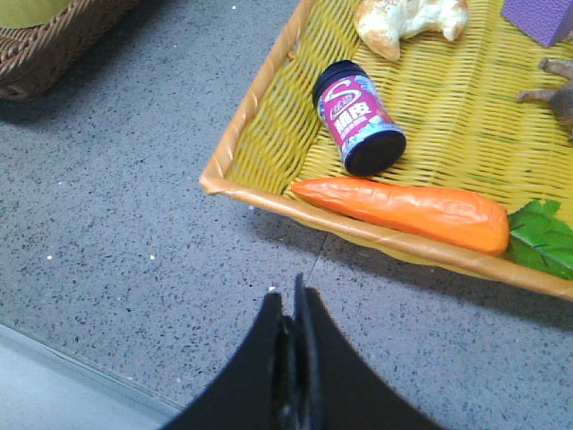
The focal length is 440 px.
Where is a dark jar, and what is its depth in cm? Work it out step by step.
Pixel: (359, 116)
Edge pixels: (325, 71), (385, 168)
Apparent span = √((385 - 325)² + (168 - 71)²) = 114 px
True span ≈ 8.8 cm
Depth = focal length · true span / apparent span = 440 · 8.8 / 114 = 34.0 cm
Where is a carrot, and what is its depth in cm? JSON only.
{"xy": [402, 211], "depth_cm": 28.4}
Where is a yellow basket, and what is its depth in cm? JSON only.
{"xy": [260, 85], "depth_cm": 31.7}
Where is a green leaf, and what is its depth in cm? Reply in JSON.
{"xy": [543, 238], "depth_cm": 26.1}
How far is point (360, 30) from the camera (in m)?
0.401
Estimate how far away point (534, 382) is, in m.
0.261
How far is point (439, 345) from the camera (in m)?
0.274
